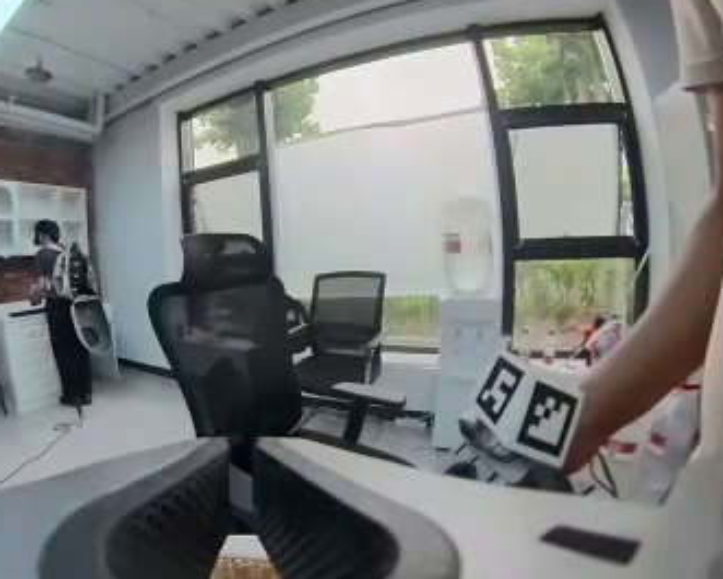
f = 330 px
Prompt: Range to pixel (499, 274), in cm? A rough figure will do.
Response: about 217 cm

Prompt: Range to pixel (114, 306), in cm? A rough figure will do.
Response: about 272 cm

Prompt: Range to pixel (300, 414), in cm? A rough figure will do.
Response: about 118 cm

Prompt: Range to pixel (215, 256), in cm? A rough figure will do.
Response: about 93 cm

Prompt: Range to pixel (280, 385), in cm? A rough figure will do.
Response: about 111 cm

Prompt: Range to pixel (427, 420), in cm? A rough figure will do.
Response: about 217 cm

